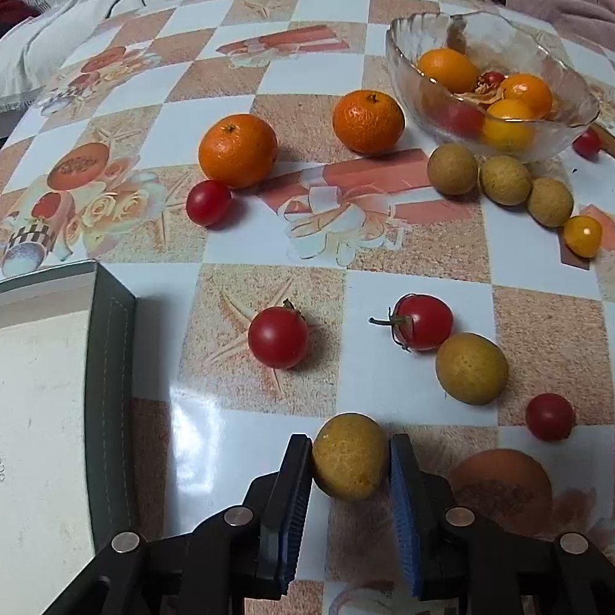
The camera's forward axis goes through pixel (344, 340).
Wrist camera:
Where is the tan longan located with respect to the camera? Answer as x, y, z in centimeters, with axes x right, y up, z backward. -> [0.0, -3.3, -10.4]
